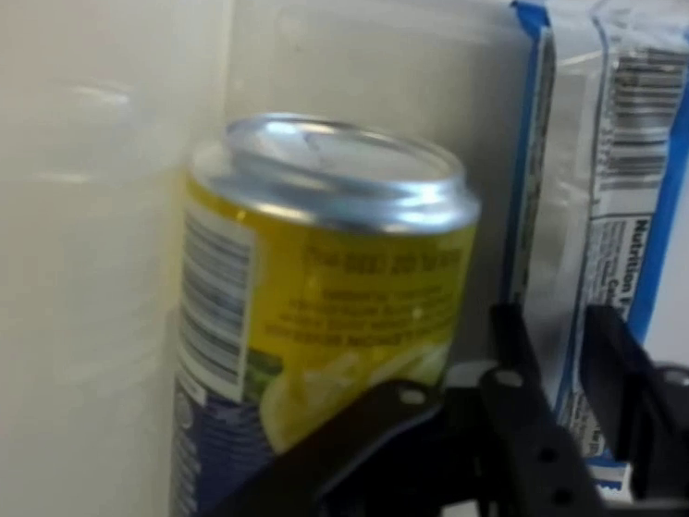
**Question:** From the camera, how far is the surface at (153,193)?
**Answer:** 17.3 centimeters

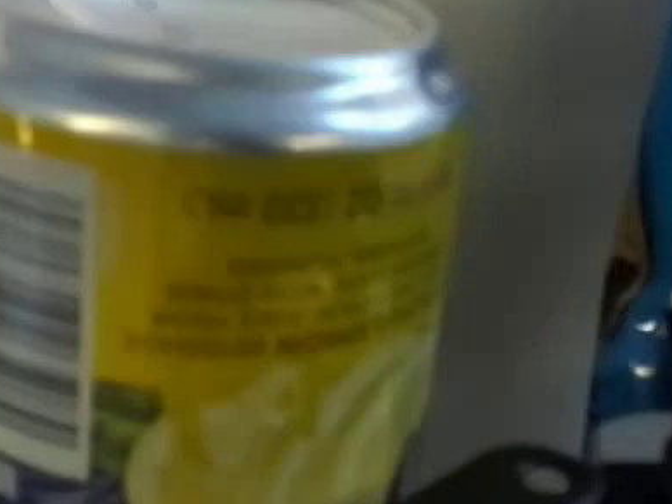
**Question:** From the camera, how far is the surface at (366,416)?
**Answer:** 13.9 centimeters

